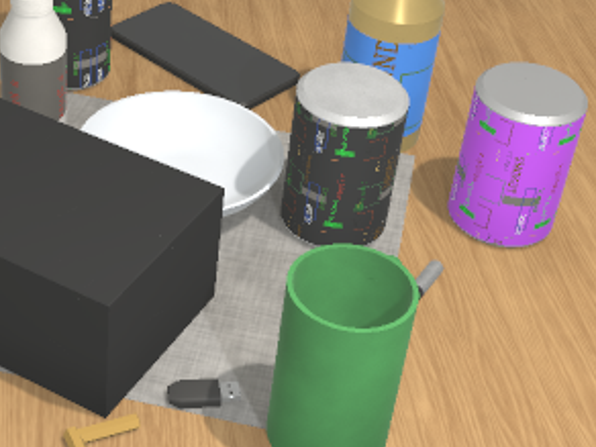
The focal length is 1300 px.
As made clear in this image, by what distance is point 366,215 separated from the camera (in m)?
0.877

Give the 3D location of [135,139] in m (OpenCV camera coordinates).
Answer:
(-0.119, -0.062, 0.953)

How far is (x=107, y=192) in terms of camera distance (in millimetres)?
772

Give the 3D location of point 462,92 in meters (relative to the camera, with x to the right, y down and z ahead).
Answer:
(0.133, -0.106, 1.071)

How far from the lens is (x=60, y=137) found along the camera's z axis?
810 mm

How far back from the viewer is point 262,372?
0.797 m

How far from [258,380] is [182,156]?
227 millimetres

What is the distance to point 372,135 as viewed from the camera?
833 millimetres

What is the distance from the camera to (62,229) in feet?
2.430

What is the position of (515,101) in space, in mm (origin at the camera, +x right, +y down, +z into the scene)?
(141, -80, 862)

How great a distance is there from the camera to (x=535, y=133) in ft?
2.803

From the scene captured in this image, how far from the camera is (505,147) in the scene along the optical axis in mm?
867

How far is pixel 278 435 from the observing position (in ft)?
2.424
